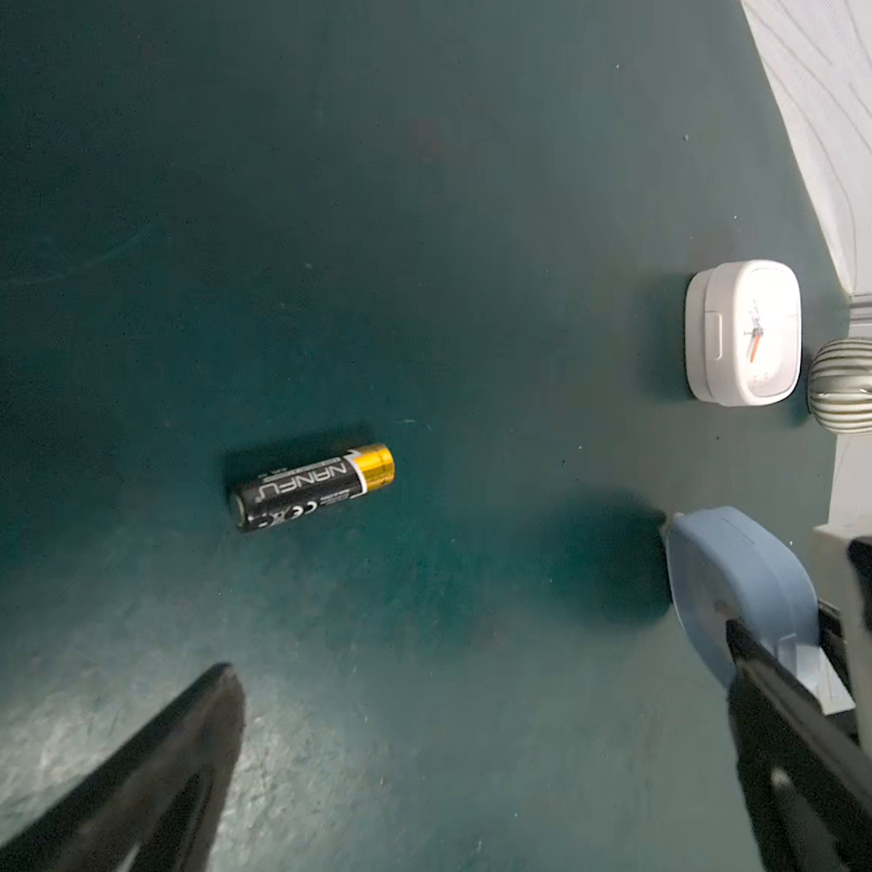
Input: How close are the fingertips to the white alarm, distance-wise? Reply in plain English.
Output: I'd put it at 29.8 cm.
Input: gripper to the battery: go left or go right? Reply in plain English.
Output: Left, that's it.
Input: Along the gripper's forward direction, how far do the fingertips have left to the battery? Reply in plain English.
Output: Approx. 5.7 cm.
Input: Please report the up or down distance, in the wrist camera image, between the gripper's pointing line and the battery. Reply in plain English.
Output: Around 0.4 cm up, I think.
